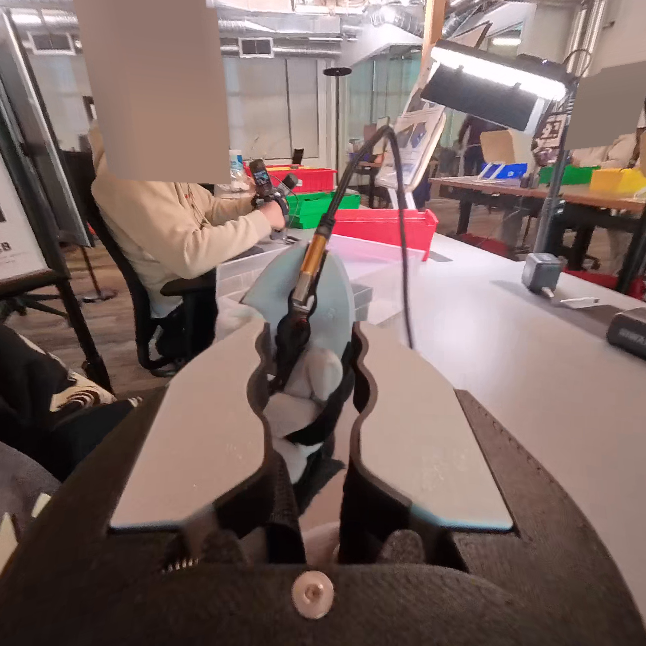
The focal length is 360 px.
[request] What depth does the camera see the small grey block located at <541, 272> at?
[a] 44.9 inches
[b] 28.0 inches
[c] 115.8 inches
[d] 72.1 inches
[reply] b
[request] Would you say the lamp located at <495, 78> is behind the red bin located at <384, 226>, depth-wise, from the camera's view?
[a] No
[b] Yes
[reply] a
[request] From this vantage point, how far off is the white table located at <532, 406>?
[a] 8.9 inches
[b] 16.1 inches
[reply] b
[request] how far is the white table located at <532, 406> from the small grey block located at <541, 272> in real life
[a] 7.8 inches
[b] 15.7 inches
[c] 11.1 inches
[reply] b
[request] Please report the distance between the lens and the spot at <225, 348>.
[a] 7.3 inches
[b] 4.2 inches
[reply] b
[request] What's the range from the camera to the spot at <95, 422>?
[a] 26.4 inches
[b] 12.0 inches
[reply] b
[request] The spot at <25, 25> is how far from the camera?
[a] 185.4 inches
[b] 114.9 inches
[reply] a
